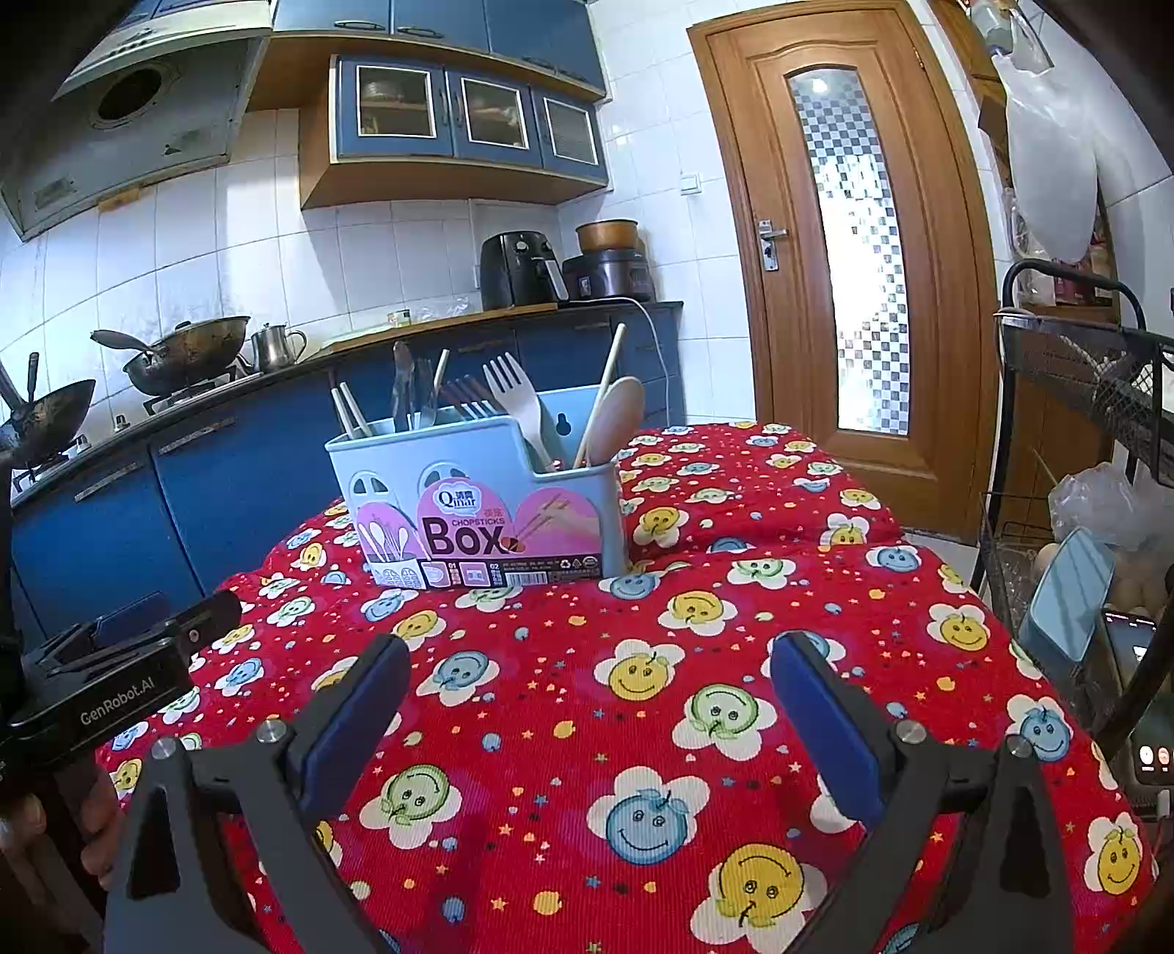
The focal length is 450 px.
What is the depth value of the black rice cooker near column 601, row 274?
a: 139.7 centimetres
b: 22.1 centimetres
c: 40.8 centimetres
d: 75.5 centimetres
a
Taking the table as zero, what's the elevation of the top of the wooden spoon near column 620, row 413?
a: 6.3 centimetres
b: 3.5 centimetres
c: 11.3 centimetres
c
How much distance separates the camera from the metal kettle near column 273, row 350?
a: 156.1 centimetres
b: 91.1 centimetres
b
